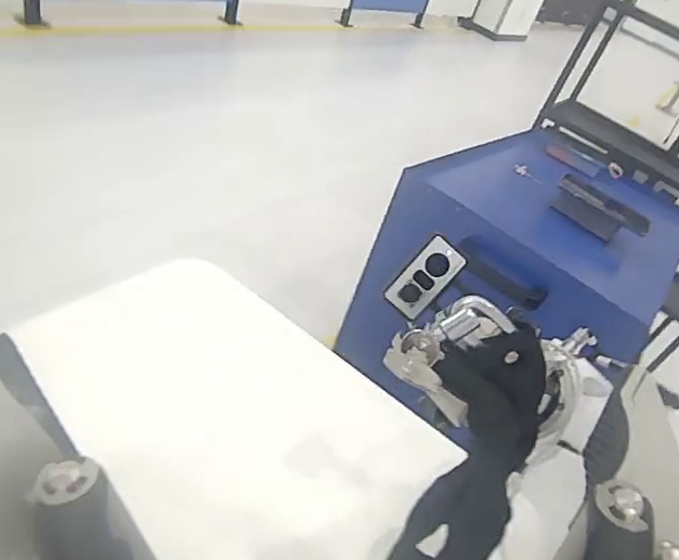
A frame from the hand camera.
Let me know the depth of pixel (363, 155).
It's about 113 in away.
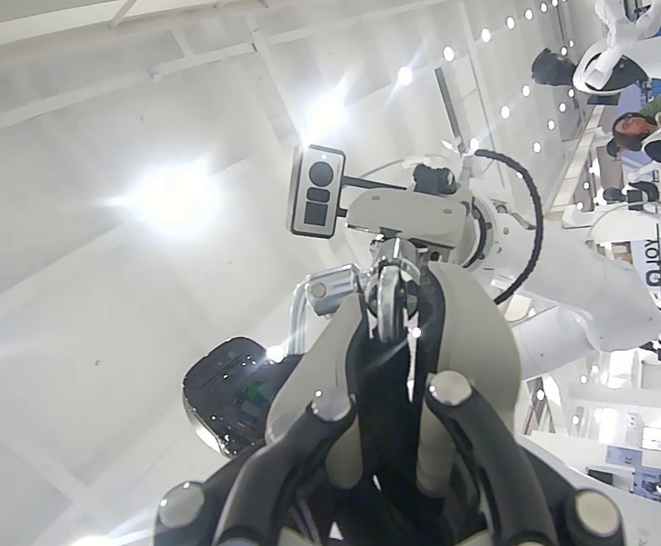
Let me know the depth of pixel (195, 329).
It's about 144 in away.
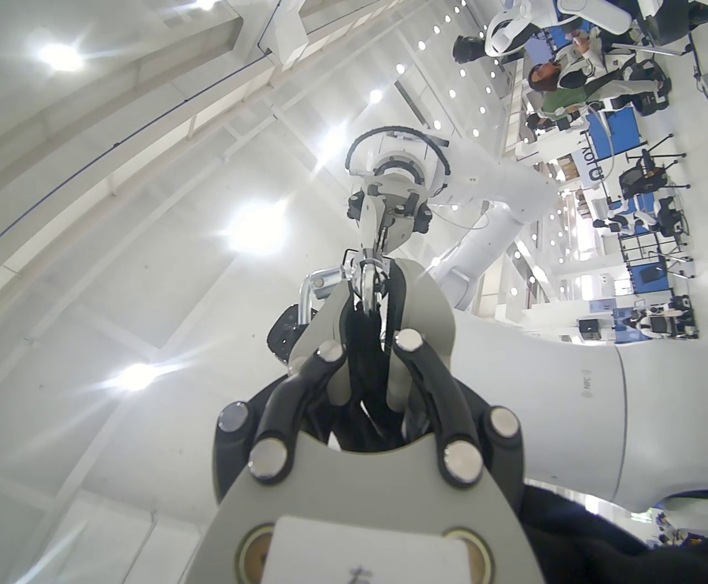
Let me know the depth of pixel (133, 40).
It's about 92 in away.
